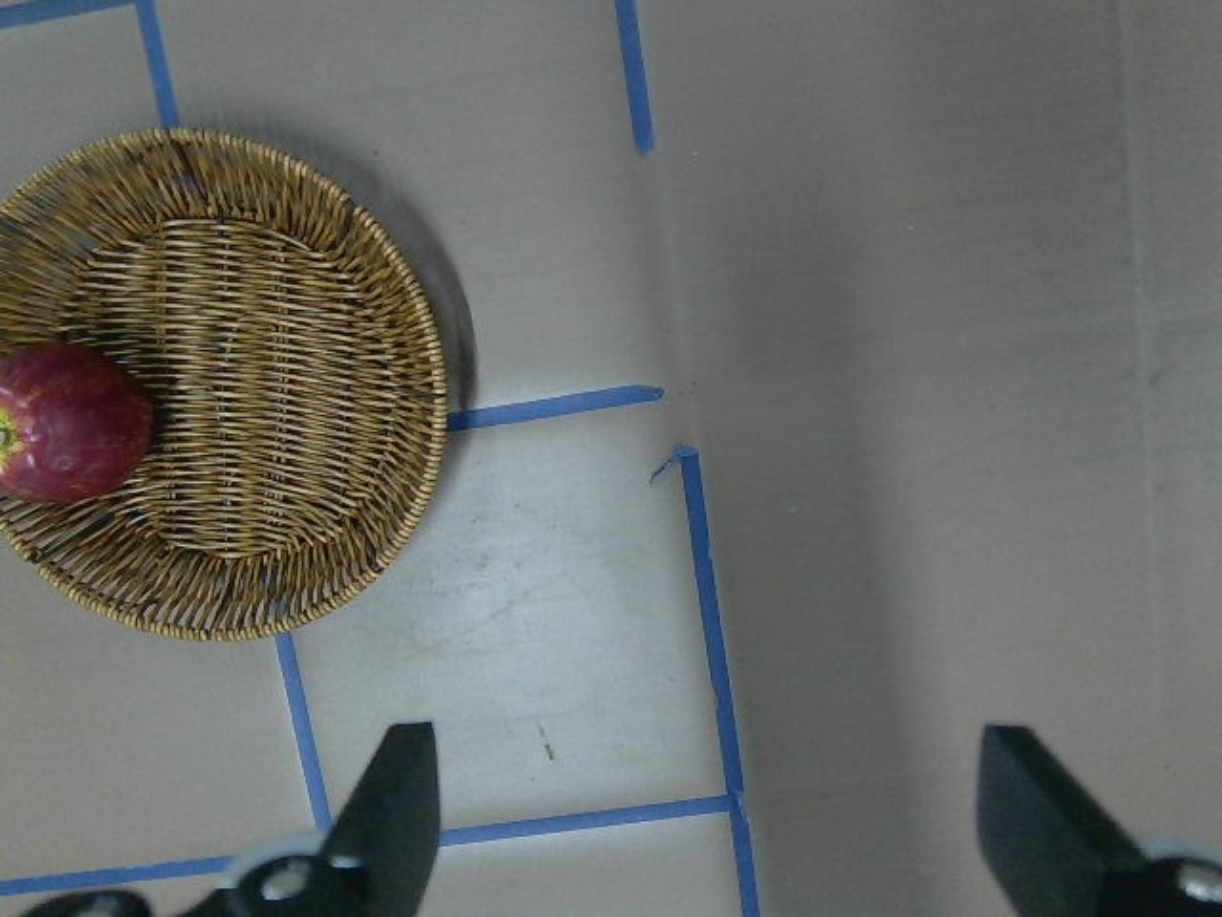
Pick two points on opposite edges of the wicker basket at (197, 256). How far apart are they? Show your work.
Real span ≈ 26.8 cm
Edge pixels: (223, 136), (223, 639)
Span in the image = 639 - 136 = 503 px
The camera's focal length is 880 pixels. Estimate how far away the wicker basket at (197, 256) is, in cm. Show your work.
Distance = focal length * real span / span in the image = 880 * 26.8 / 503 = 46.9 cm
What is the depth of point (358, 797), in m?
0.123
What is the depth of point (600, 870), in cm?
51.7
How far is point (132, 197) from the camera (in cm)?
46.6
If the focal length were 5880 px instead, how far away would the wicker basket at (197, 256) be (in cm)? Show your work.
Distance = focal length * real span / span in the image = 5880 * 26.8 / 503 = 313.3 cm
